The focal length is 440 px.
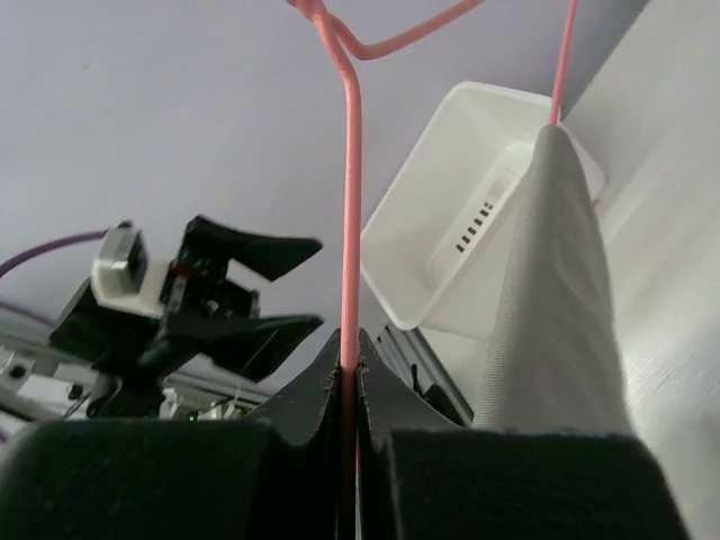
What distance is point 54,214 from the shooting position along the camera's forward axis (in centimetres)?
65.2

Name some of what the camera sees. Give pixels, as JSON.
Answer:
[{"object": "grey trousers", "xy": [557, 304]}]

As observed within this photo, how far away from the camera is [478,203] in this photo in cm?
78.7

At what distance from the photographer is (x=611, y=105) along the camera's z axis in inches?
25.74

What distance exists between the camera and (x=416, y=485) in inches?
1.22

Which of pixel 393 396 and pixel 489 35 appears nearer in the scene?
pixel 393 396

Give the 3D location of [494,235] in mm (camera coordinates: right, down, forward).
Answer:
(167, -47, 545)

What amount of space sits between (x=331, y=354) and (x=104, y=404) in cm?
38.7

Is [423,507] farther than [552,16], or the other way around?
[552,16]

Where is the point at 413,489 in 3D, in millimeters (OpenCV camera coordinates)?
(4, 15, 31)

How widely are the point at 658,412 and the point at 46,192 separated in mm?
835

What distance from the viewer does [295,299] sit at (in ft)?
2.73

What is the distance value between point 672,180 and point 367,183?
1.443 feet

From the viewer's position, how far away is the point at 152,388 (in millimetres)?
435

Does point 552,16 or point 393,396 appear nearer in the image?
point 393,396

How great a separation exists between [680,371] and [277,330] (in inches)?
16.49

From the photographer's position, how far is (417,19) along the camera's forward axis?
66.2cm

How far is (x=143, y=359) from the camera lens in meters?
0.41
